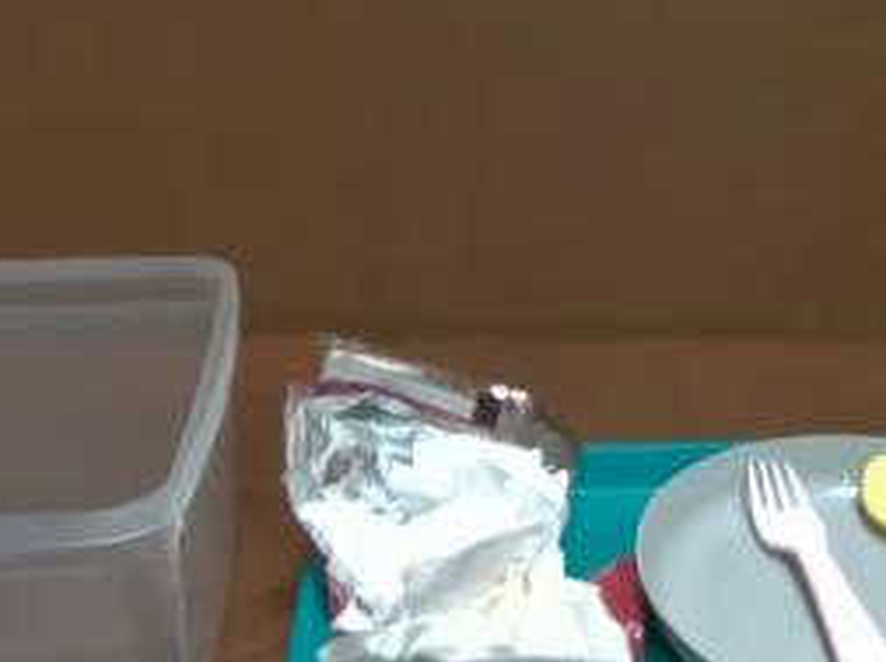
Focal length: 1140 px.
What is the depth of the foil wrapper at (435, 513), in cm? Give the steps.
Actual size ≈ 8.7 cm
Endpoints: (310, 538), (568, 487)
Size in the image = √((568 − 310)² + (538 − 487)²) = 263 px
Depth = focal length × actual size ÷ size in the image = 1140 × 8.7 ÷ 263 = 37.7 cm
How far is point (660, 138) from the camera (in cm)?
57.8
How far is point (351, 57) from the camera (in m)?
0.555
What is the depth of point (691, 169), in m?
0.586
